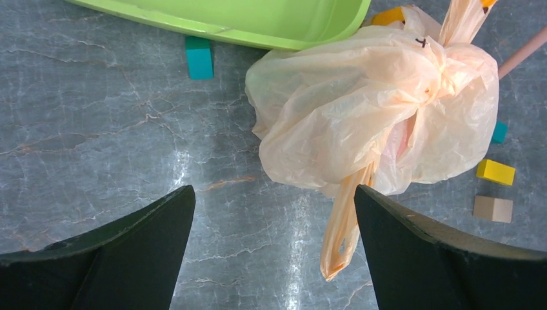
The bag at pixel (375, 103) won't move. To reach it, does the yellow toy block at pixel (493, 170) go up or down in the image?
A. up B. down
A
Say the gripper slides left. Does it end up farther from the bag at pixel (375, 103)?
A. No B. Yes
B
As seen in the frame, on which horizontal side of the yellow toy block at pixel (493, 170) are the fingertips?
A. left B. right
A
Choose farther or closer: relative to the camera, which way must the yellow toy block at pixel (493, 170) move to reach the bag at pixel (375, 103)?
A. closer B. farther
A
